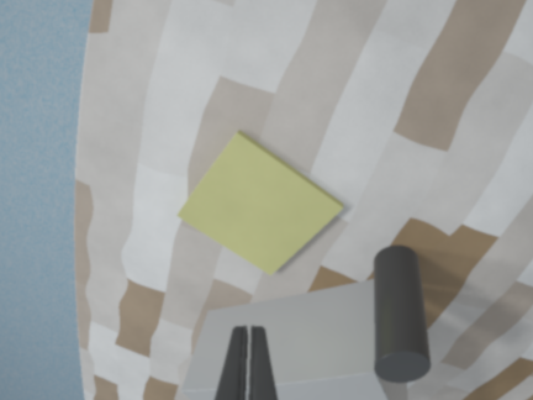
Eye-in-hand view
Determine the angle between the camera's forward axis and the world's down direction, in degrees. 36 degrees
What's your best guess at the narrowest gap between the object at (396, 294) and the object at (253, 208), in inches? 1.5 in
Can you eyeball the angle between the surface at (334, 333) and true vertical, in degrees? 0 degrees
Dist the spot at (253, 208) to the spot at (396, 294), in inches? 3.6 in
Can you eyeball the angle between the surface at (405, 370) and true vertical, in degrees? 90 degrees
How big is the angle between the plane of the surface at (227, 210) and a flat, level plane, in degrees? 0 degrees
